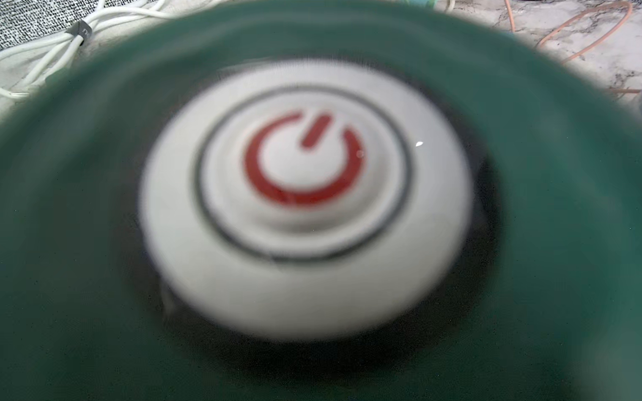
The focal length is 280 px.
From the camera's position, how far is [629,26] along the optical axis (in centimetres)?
39.1

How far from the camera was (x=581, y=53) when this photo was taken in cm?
35.3

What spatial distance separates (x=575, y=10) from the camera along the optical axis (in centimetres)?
40.4

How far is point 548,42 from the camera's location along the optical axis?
0.367 metres

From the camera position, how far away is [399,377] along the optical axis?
79mm

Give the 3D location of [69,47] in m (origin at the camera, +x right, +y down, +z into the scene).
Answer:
(-0.309, -0.176, 0.322)

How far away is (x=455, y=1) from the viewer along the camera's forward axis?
40.3 centimetres

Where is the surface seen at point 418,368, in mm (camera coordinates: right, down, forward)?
(23, 37, 71)

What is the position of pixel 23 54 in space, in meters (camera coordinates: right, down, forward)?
(-0.367, -0.169, 0.320)

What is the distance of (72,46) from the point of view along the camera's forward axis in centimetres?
32.2

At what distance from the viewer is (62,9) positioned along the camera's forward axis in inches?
14.92

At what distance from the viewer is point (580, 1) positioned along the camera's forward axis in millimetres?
416
